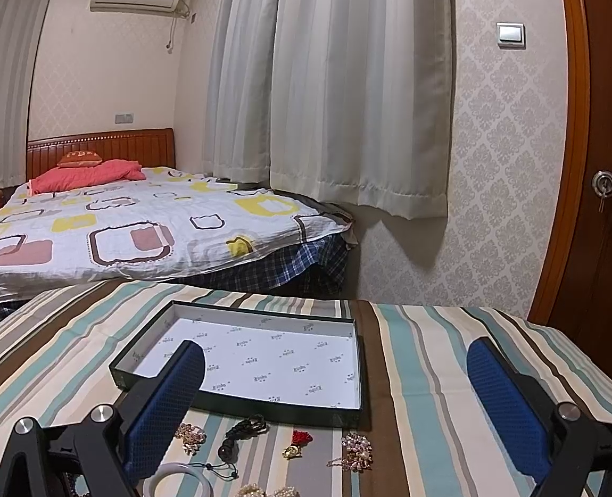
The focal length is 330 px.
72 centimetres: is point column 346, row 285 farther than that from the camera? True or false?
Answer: true
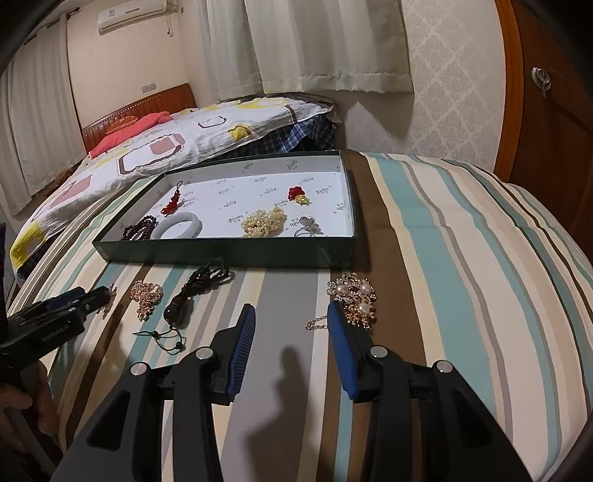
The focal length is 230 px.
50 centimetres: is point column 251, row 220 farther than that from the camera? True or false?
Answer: false
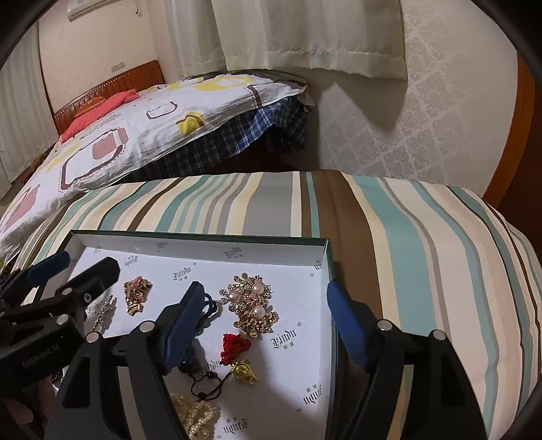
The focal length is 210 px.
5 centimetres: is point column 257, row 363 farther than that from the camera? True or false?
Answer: true
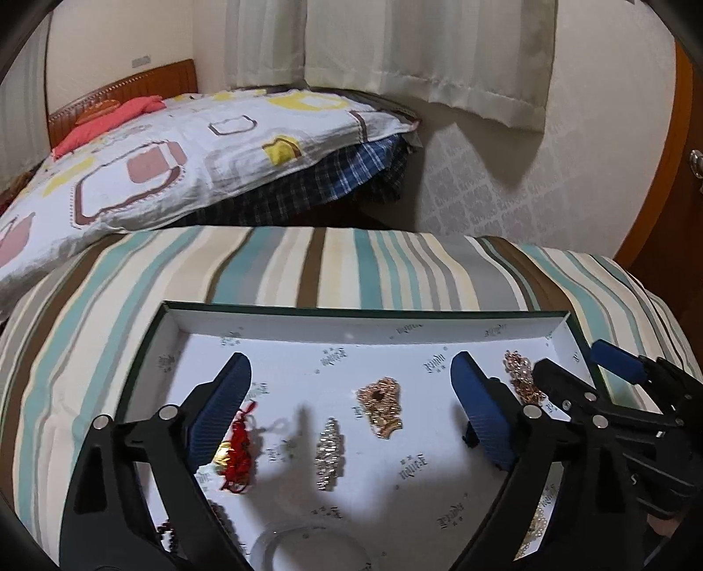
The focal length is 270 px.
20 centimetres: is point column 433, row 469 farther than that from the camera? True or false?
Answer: false
